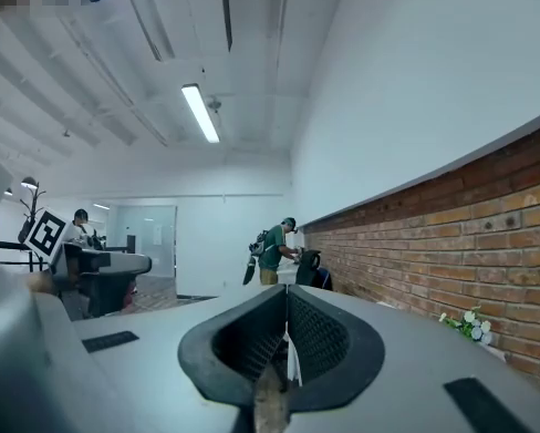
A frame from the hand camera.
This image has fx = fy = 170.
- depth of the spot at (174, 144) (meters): 3.67
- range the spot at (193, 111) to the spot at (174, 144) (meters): 2.12
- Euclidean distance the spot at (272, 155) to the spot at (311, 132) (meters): 1.81
